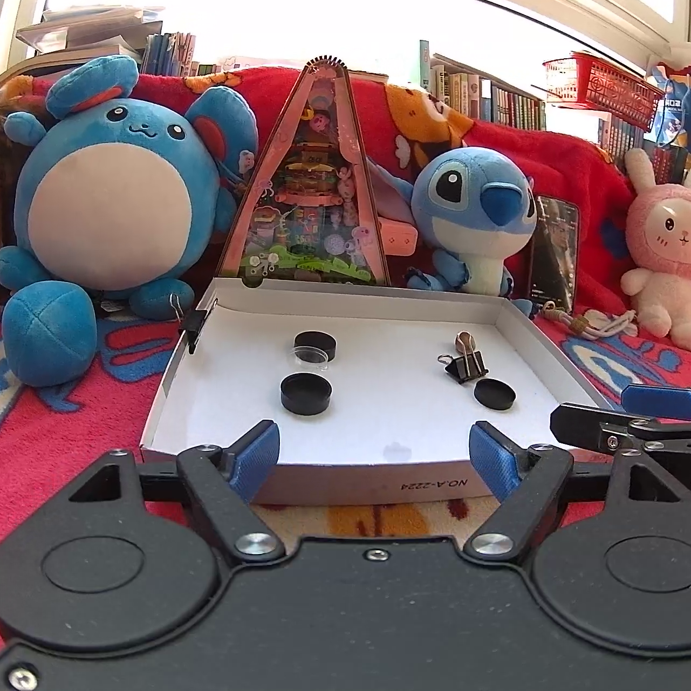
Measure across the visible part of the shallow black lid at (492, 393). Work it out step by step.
Physical size ≈ 3.5 cm
Edge pixels: (474, 386), (514, 402)
Apparent size = √((514 − 474)² + (402 − 386)²) = 43 px
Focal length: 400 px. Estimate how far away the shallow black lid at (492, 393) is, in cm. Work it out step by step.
Distance = focal length × physical size ÷ apparent size = 400 × 3.5 ÷ 43 = 32.6 cm
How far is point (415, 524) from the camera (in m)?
0.20
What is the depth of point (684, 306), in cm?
49.0
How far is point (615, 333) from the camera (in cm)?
46.9
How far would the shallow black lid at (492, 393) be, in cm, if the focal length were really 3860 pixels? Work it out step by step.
Distance = focal length × physical size ÷ apparent size = 3860 × 3.5 ÷ 43 = 314.2 cm
